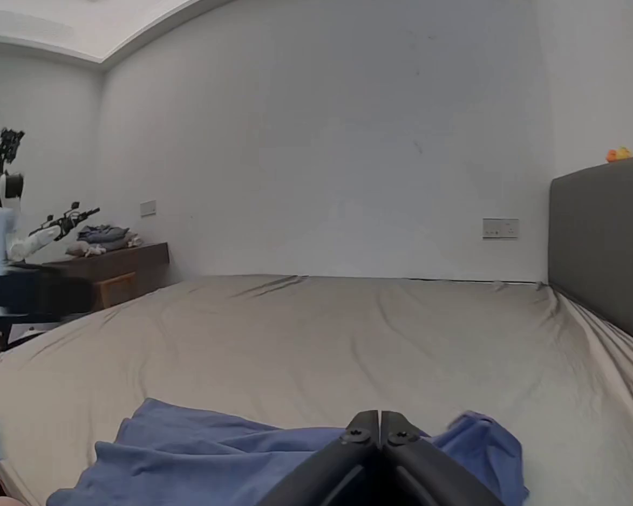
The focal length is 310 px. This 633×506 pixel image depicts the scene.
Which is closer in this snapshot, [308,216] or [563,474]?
[563,474]

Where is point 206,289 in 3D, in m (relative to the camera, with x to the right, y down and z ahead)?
(-0.552, 0.172, 1.482)

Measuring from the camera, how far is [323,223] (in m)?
1.553

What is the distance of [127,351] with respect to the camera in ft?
2.529

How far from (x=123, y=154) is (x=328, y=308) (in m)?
2.070

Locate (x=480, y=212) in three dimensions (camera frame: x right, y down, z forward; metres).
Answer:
(0.749, -0.205, 1.274)

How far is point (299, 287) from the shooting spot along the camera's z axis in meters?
1.385

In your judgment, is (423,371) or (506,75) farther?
(506,75)

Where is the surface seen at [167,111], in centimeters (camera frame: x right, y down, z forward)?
(-104.9, -96.4, 184.0)

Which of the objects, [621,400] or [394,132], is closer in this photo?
[621,400]

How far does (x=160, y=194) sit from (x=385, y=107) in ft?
4.976

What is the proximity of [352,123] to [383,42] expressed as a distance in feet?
1.578

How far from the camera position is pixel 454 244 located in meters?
1.336

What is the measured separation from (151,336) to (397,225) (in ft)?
3.727

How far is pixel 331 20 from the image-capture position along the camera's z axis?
1.405m

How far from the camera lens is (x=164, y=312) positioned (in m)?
1.146

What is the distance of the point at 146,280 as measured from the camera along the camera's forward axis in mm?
1949

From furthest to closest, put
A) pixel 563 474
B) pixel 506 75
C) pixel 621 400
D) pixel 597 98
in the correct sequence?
pixel 506 75
pixel 597 98
pixel 621 400
pixel 563 474

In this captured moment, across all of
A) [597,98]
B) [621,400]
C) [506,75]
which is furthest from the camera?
[506,75]

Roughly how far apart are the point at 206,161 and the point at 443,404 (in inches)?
70.21

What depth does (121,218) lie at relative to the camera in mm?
2114

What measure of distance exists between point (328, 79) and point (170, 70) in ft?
4.015

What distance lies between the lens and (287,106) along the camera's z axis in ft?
5.063
